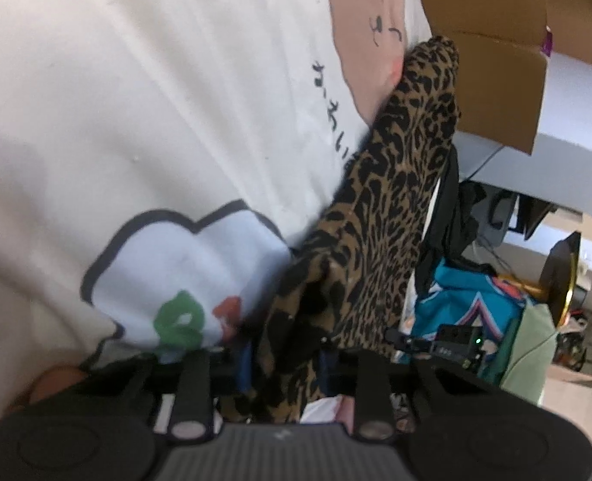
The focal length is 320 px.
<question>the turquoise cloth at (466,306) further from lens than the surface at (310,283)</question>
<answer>yes</answer>
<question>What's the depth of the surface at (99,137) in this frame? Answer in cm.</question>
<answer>6.3 centimeters</answer>
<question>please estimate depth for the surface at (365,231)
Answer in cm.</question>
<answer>19.1 centimeters</answer>
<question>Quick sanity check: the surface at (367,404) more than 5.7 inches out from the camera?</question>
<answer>no</answer>
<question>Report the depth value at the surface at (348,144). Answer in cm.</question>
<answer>19.5 centimeters</answer>
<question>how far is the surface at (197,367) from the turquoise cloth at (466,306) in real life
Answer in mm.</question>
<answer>717 millimeters</answer>
